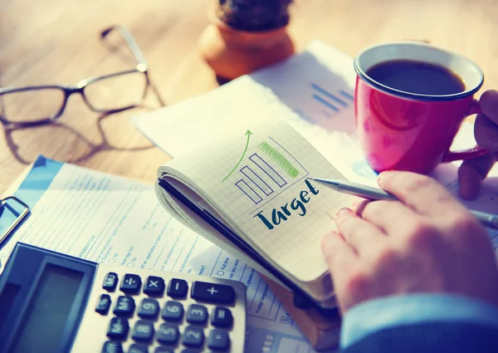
How far away does the pink coffee mug sit from the point where this was shot? Reply in plain English. Answer: 50.8 centimeters.
I need the depth offset of pixel (x=48, y=100) relative to pixel (x=241, y=176), please. Reply in plain English. Answer: By about 15.6 centimeters.
Find out if the notebook page is farther than 24 centimeters from the camera
Write 1 for yes and 0 for no. Answer: 1
From the camera's point of view, which is nearer: pixel (x=388, y=180) or pixel (x=59, y=75)? Reply in plain English. Answer: That would be pixel (x=388, y=180).
Find the distance between the notebook page @ (x=268, y=190) and the pink coffee mug @ (x=412, y=113). Reply in plain English. Answer: Just about 11.2 centimeters.
